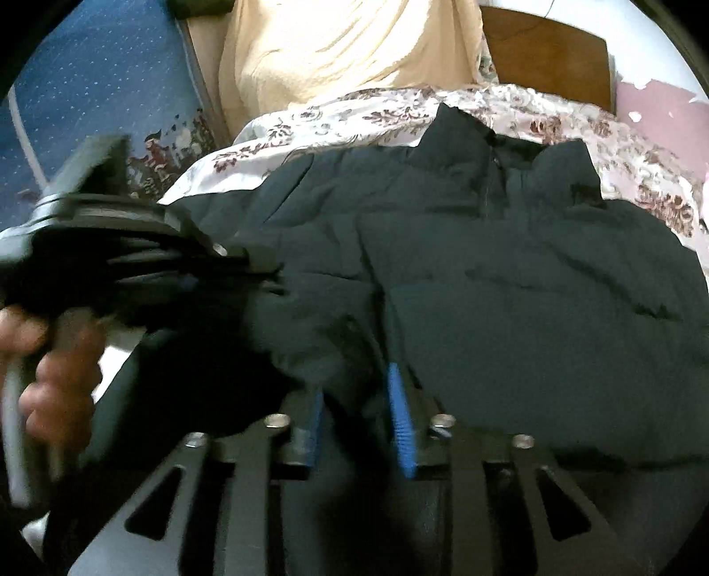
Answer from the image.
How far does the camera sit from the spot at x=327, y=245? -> About 20.6 cm
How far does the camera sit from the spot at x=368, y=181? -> About 24.7 cm
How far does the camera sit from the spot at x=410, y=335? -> About 14.9 cm
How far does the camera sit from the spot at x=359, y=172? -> About 25.5 cm
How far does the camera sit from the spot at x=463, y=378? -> About 12.7 cm
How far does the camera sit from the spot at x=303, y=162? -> About 27.2 cm
